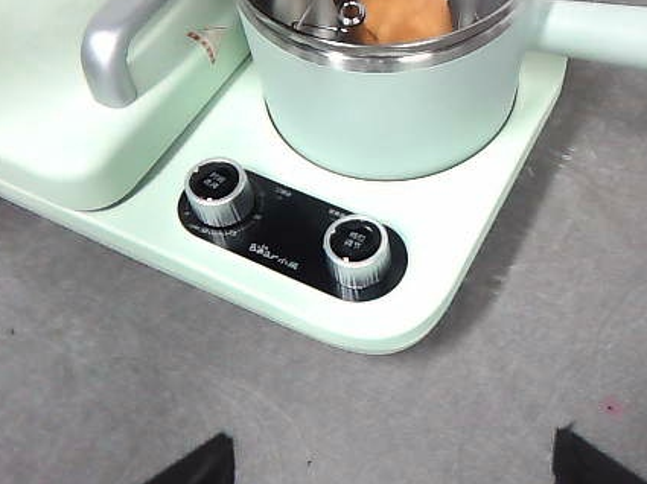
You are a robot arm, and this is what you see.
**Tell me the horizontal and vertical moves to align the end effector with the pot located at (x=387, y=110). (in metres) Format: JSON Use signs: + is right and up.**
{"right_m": -0.002, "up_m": 0.032}

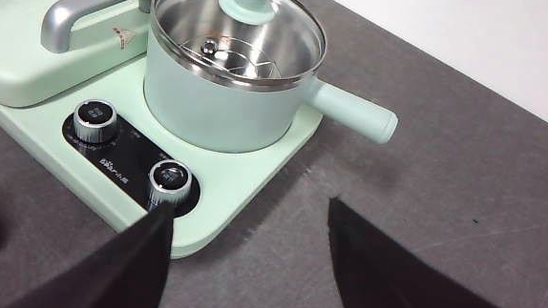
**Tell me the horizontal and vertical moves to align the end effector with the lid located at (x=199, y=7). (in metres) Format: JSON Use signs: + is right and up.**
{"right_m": -0.050, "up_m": 0.015}

